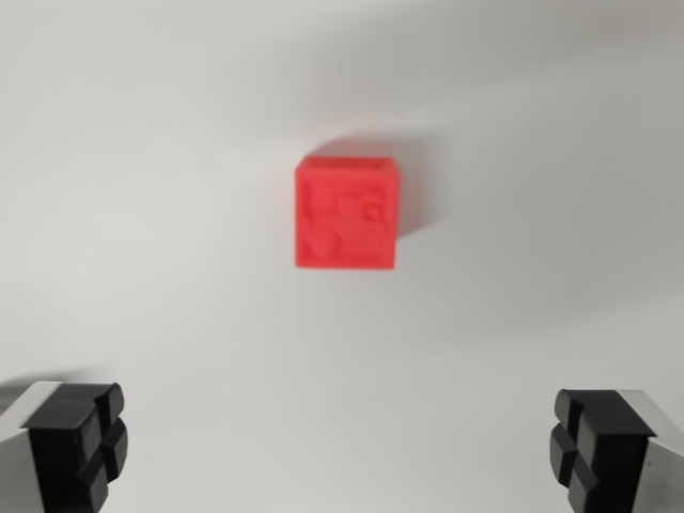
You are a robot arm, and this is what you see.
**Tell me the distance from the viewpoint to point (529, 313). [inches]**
Roughly 13.9 in.

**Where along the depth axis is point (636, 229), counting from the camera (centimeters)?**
Roughly 33.7 cm.

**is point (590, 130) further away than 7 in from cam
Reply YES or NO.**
YES.

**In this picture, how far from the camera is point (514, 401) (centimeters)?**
Roughly 37.1 cm.

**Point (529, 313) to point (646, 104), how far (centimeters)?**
Roughly 14.2 cm.

